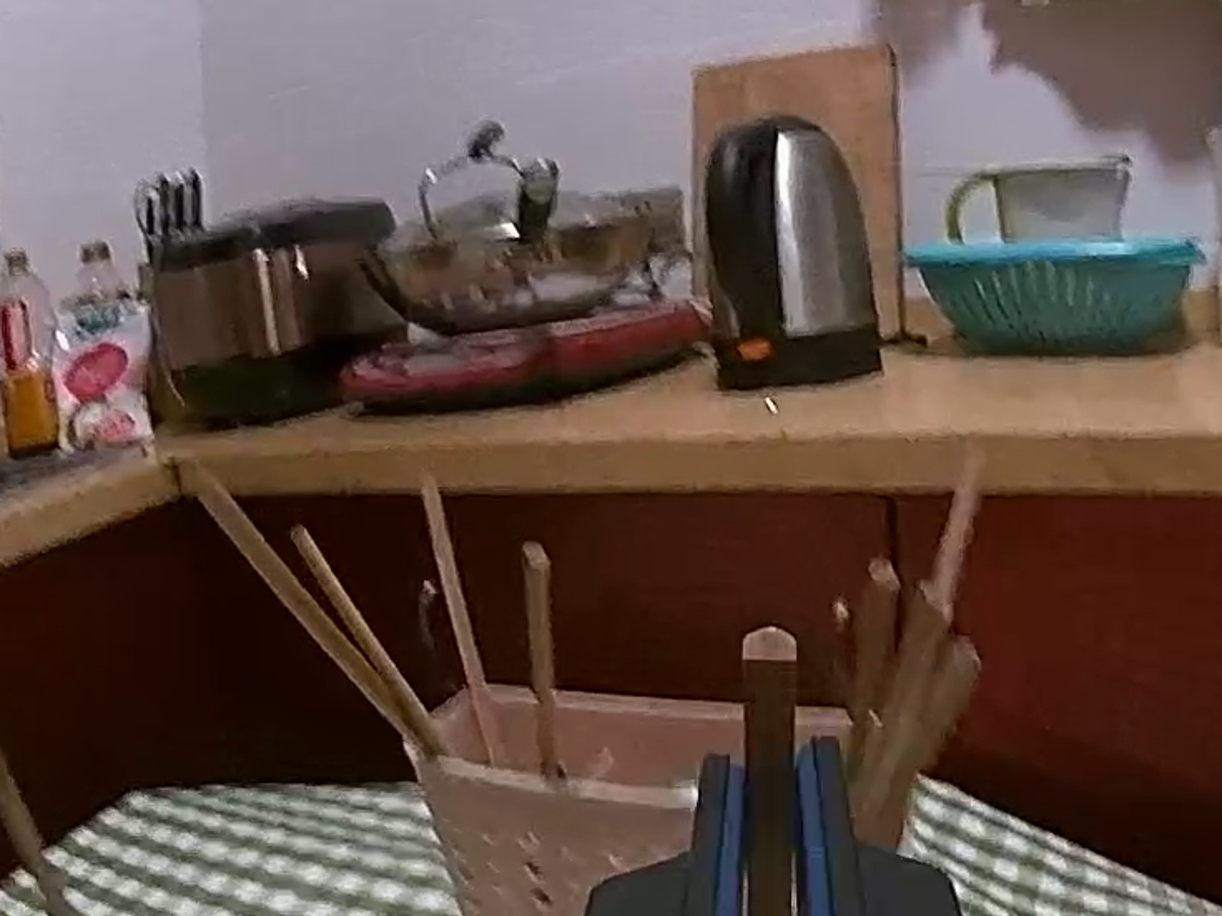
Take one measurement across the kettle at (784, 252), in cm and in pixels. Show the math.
Actual size ≈ 14.2 cm
Edges: (706, 262), (868, 242)
Size in pixels = √((868 − 706)² + (262 − 242)²) = 163 px
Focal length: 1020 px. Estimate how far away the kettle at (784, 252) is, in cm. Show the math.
Depth = focal length × actual size ÷ size in pixels = 1020 × 14.2 ÷ 163 = 88.9 cm
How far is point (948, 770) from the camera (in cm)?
71.9
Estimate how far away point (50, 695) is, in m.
0.777
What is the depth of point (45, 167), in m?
1.223
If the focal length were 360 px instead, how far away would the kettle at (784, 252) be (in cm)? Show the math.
Depth = focal length × actual size ÷ size in pixels = 360 × 14.2 ÷ 163 = 31.4 cm
